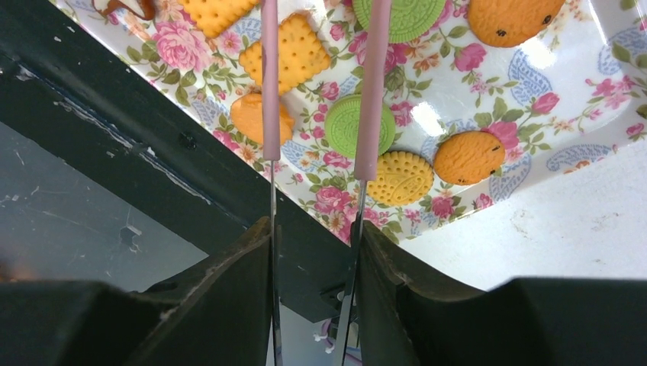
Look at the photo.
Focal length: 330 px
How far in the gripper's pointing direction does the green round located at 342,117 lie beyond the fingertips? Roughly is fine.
8 cm.
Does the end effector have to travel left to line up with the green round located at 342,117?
No.
